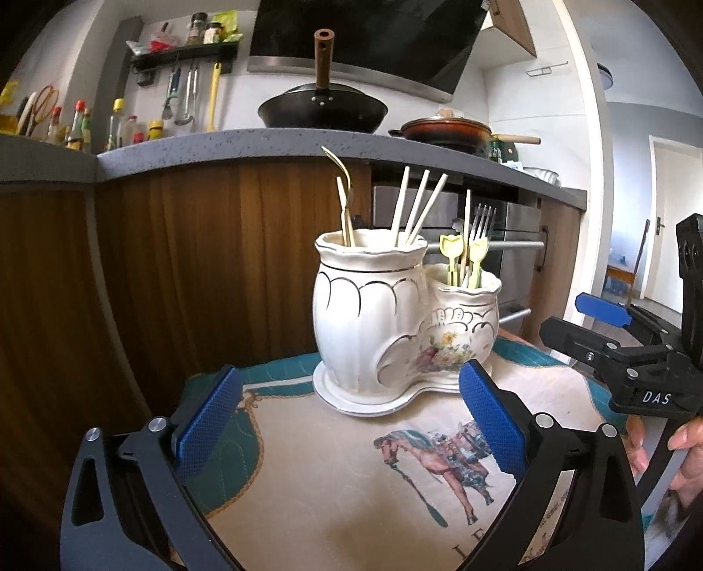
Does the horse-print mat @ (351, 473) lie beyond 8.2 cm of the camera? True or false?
true
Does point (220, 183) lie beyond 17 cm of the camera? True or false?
true
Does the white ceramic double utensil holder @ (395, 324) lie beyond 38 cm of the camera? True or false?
false
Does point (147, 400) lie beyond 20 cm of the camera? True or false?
true
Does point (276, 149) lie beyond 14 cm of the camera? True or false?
true
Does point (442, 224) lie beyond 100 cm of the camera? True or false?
false
